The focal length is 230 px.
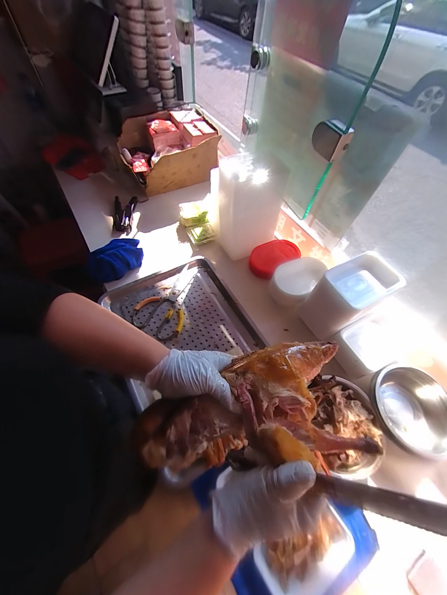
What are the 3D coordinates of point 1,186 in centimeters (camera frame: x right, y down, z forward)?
(-117.7, -59.0, 120.5)

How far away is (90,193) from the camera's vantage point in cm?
101.8

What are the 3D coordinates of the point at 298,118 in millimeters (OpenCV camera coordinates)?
(186, -443, 562)

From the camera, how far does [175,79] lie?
3.219 feet

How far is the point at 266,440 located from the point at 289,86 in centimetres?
73.9

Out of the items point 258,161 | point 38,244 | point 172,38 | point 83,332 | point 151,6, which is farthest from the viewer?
point 38,244

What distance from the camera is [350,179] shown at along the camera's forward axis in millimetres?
572

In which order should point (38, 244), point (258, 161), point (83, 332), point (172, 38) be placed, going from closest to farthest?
point (83, 332) → point (258, 161) → point (172, 38) → point (38, 244)

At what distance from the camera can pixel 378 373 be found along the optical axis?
0.53 m

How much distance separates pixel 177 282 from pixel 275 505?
55.4 centimetres

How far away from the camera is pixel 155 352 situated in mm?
301

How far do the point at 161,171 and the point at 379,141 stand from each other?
678 millimetres

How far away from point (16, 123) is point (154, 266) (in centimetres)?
99.6

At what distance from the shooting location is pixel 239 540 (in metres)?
0.23

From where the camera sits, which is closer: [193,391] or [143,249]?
[193,391]

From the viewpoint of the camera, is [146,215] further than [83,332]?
Yes

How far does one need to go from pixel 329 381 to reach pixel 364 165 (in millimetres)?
504

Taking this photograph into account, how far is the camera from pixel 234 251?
31.04 inches

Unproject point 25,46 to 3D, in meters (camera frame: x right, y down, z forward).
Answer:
(-0.925, -1.174, 1.060)

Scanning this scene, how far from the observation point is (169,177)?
0.90 metres

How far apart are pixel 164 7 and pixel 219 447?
4.429 feet

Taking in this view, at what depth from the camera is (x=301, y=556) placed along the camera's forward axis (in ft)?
1.30

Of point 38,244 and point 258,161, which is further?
point 38,244
